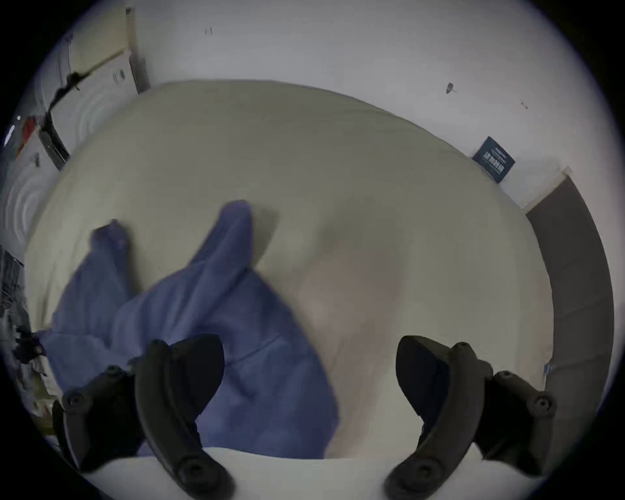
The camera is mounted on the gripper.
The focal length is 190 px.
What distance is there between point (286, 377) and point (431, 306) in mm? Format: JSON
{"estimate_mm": 177}
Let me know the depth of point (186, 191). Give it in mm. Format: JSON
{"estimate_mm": 196}
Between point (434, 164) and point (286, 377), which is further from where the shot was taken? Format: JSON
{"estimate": "point (434, 164)"}
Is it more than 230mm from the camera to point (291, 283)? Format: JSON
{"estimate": false}
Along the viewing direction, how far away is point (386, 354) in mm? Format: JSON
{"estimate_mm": 157}
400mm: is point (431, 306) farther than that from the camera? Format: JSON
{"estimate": false}
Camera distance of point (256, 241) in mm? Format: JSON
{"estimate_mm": 185}
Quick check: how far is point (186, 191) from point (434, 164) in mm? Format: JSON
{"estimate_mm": 473}
